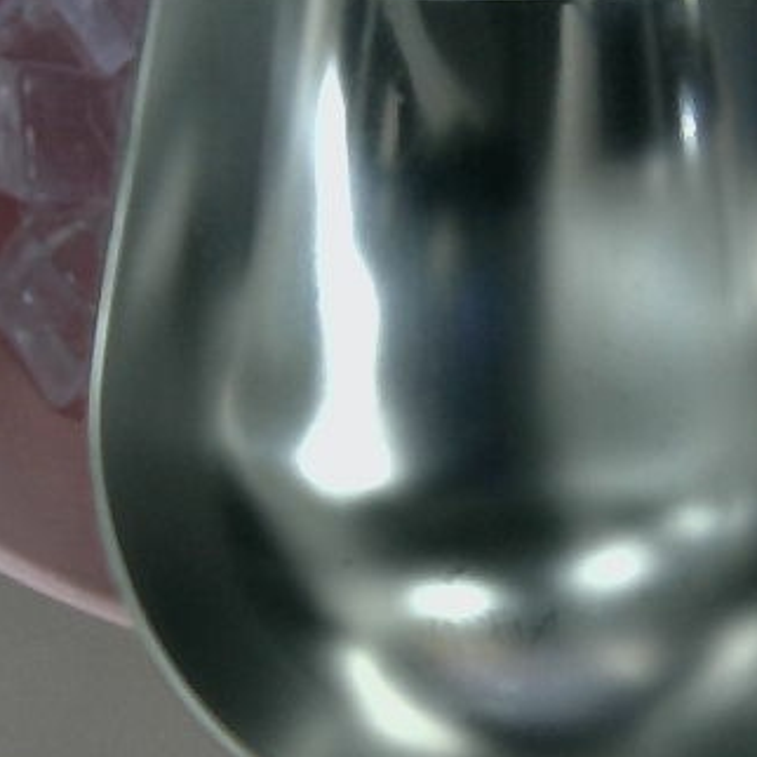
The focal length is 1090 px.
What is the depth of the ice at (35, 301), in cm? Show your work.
Physical span ≈ 2.6 cm
Edges: (28, 369), (47, 205)
Apparent span = √((47 - 28)² + (369 - 205)²) = 165 px
Depth = focal length · physical span / apparent span = 1090 · 2.6 / 165 = 17.2 cm
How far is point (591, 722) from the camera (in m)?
0.130
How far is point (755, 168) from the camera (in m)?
0.145
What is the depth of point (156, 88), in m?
0.137
